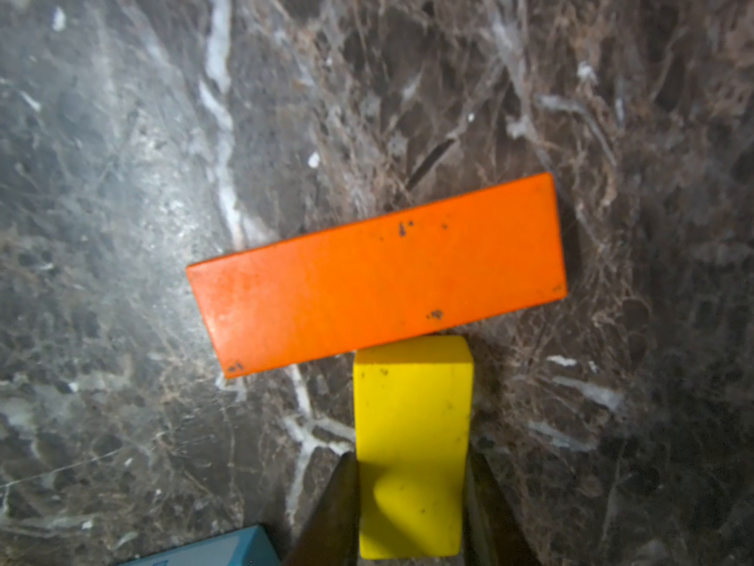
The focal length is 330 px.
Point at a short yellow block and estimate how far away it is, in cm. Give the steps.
Location: (414, 377)
Edge pixels: (356, 449), (467, 445)
Size in pixels = √((467 - 356)² + (449 - 445)²) = 111 px
Real size ≈ 2.9 cm
Depth = focal length · real size / size in pixels = 330 · 2.9 / 111 = 8.6 cm
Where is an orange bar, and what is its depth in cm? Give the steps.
Location: (408, 273)
Edge pixels: (206, 326), (559, 234)
Size in pixels = √((559 - 206)² + (326 - 234)²) = 365 px
Real size ≈ 8.8 cm
Depth = focal length · real size / size in pixels = 330 · 8.8 / 365 = 8.0 cm
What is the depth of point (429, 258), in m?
0.077
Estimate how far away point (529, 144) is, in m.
0.086
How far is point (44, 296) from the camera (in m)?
0.094
